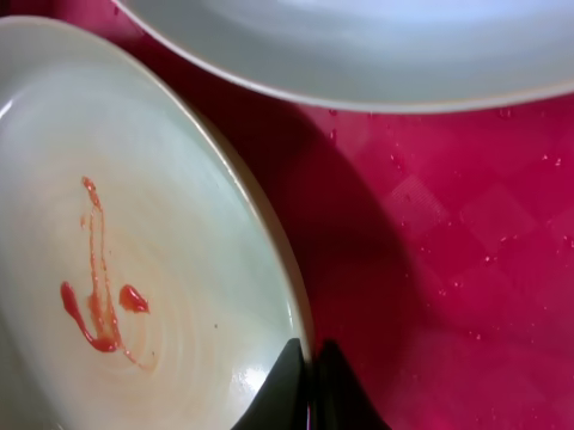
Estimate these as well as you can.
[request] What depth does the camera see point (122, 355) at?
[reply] 13.8 centimetres
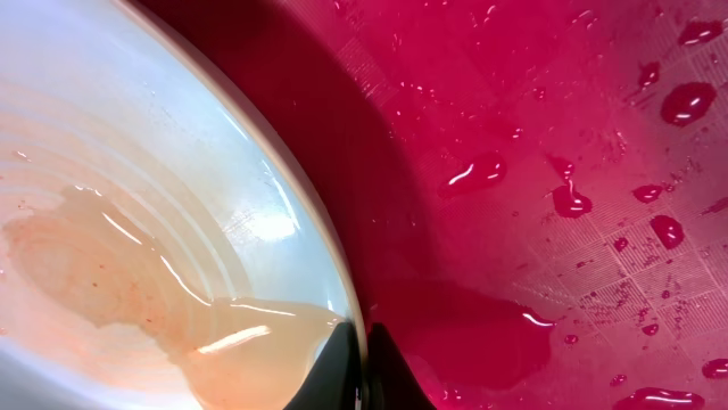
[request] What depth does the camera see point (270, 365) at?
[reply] 11.3 centimetres
